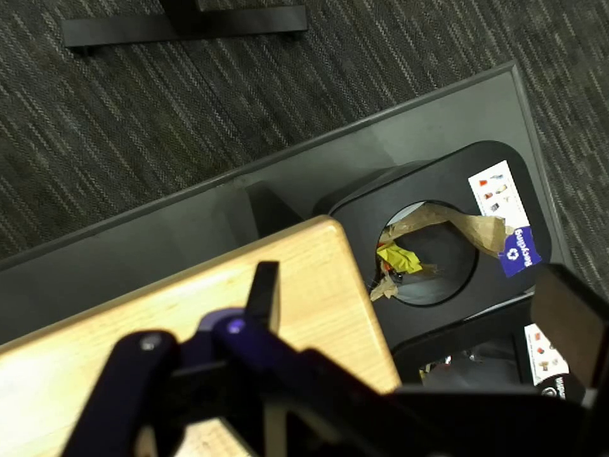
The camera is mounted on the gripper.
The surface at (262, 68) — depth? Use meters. 1.268
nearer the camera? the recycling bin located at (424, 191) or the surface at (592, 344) surface at (592, 344)
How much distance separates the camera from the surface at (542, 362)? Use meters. 0.891
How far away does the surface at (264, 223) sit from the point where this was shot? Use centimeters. 132.7
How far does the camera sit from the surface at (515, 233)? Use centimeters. 84.7
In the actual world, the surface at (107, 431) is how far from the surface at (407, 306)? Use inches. 31.4
